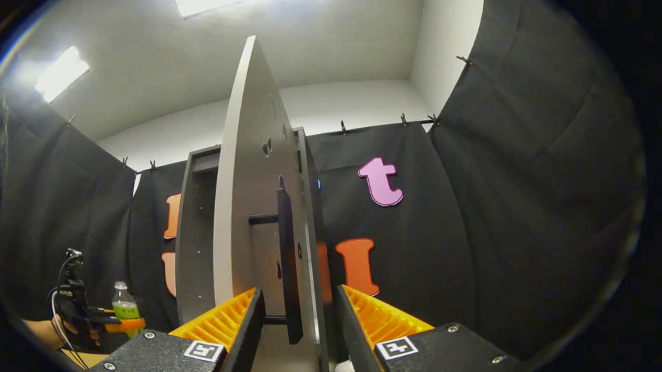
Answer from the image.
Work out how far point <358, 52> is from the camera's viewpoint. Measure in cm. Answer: 197.1 cm
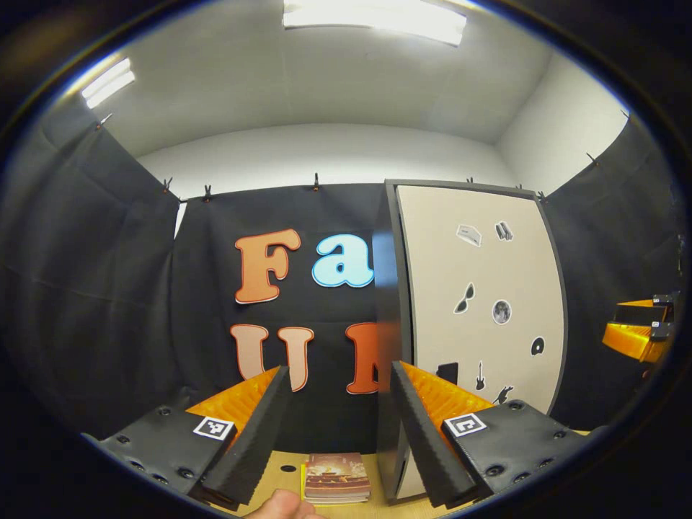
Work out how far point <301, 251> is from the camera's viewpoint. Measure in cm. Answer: 88.1 cm
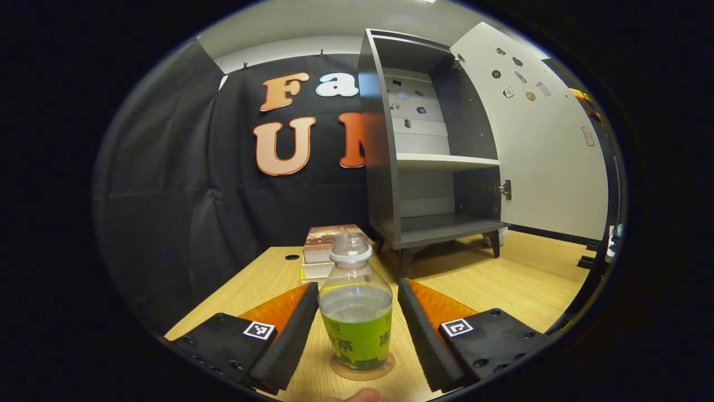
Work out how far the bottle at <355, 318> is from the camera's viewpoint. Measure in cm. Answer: 9.2 cm
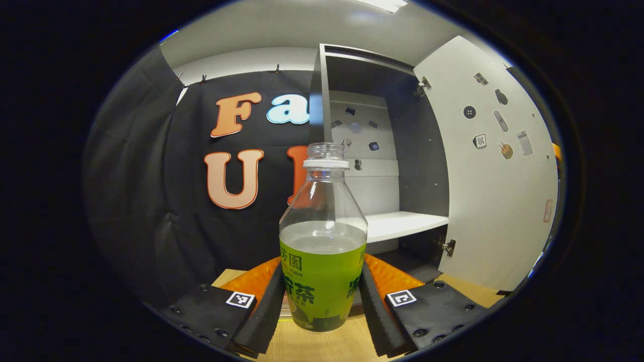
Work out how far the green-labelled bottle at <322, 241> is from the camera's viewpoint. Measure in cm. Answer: 8.5 cm
